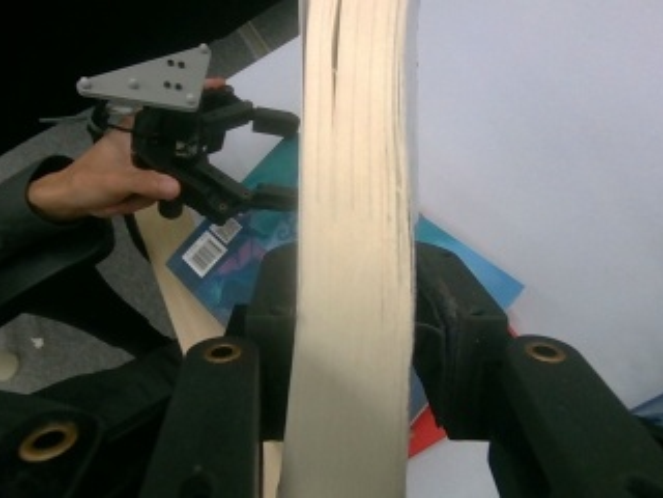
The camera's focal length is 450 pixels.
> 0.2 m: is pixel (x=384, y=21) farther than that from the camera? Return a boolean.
False
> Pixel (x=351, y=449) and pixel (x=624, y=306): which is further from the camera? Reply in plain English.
Of pixel (x=351, y=449) and pixel (x=624, y=306), the one farther from the camera is pixel (x=624, y=306).
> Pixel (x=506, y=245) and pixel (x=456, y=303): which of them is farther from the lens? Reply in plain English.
Looking at pixel (x=506, y=245) and pixel (x=456, y=303), the one further back is pixel (x=506, y=245).
